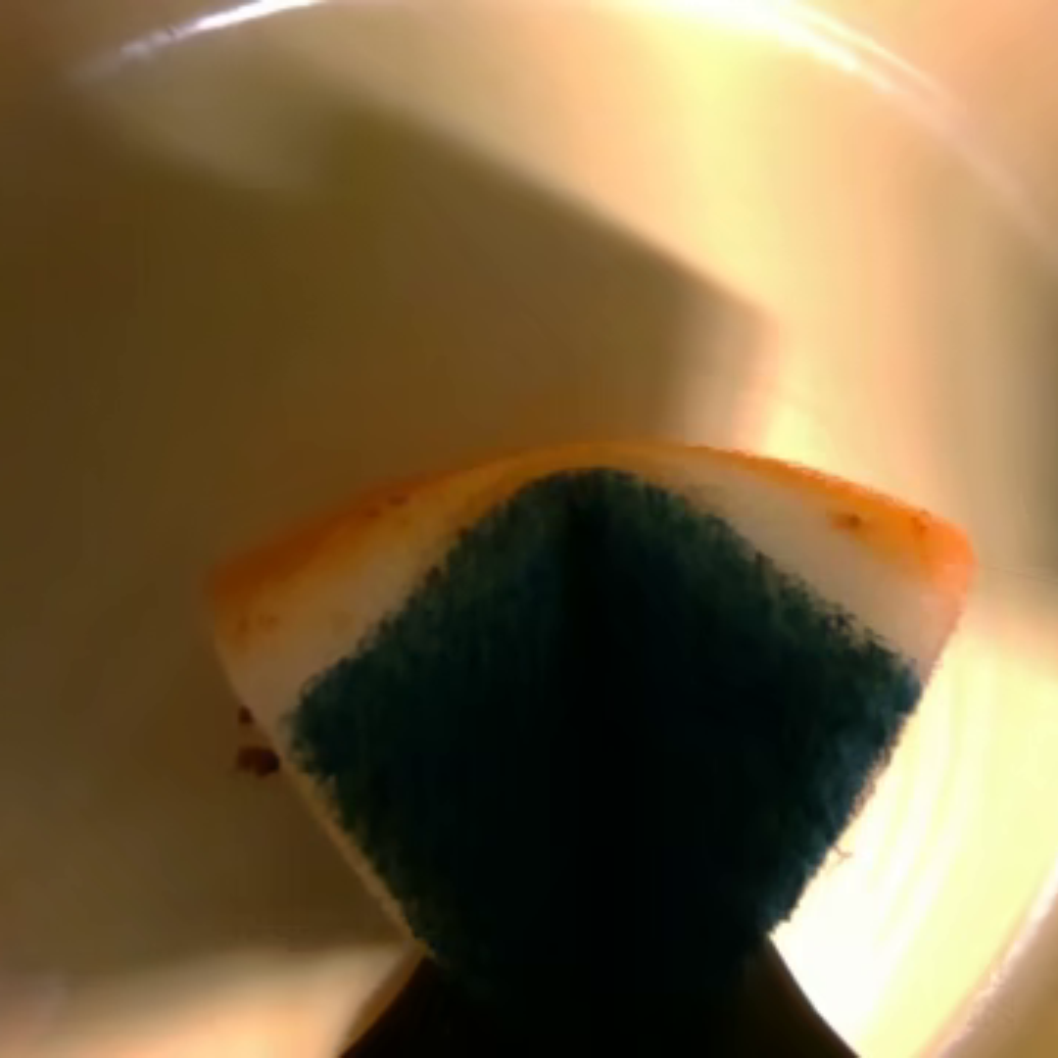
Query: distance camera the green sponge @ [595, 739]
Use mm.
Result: 61mm.
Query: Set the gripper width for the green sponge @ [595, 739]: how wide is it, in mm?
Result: 31mm.
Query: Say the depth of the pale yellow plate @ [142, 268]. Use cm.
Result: 6.9cm.
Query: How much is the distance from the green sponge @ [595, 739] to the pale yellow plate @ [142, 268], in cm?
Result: 4.7cm.
